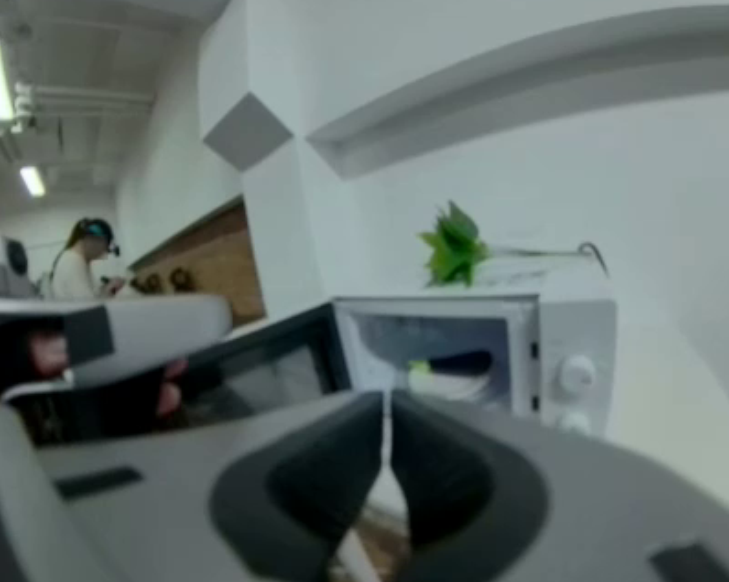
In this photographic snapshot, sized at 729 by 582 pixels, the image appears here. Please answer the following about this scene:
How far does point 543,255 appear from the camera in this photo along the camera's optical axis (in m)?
0.418

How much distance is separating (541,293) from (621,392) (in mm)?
342

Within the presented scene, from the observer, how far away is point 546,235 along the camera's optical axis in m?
0.606

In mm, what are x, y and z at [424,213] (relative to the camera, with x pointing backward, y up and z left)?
(-800, 236, -180)

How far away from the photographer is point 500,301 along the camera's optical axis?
307 mm

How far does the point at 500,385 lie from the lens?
436 mm

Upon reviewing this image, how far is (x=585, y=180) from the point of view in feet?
1.673

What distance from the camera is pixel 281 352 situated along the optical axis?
0.422 m

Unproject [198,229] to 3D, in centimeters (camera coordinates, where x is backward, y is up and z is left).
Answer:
(-195.7, 45.2, 129.9)

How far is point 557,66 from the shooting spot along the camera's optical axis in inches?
17.80

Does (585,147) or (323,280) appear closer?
(585,147)

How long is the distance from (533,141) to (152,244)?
10.603 ft

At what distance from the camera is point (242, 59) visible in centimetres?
66.3

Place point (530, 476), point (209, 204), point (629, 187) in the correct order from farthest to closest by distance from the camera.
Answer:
point (209, 204) > point (629, 187) > point (530, 476)

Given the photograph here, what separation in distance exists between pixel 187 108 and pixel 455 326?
2.082 meters

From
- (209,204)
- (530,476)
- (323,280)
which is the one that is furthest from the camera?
(209,204)

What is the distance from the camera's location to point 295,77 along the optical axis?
77.1 centimetres

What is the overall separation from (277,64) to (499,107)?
0.722 meters

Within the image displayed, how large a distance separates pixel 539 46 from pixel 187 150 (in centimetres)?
197.1

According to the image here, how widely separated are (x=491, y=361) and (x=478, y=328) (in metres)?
0.150

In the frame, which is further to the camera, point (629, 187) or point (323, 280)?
point (323, 280)

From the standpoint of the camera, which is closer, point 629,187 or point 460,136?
point 629,187

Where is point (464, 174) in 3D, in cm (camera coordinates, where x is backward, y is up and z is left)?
(-69.1, 32.0, -27.6)
